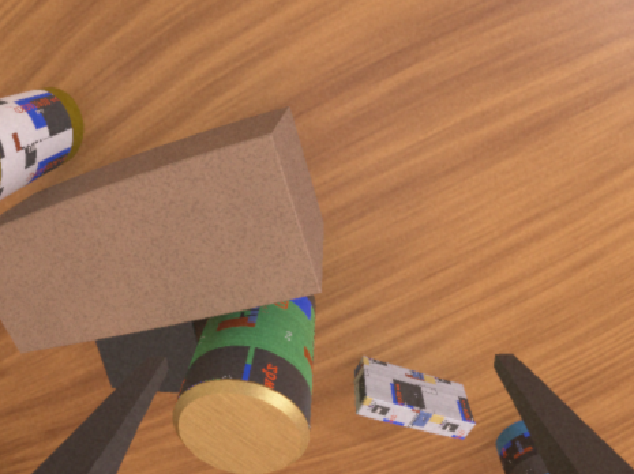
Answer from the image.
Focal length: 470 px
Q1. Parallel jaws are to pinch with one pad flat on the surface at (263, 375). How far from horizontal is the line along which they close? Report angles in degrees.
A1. 0 degrees

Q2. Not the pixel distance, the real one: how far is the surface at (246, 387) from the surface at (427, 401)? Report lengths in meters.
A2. 0.164 m

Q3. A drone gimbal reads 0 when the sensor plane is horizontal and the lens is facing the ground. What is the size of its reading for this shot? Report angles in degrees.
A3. 24 degrees

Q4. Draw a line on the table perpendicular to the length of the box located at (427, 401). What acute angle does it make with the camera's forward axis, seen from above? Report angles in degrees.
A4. 21 degrees

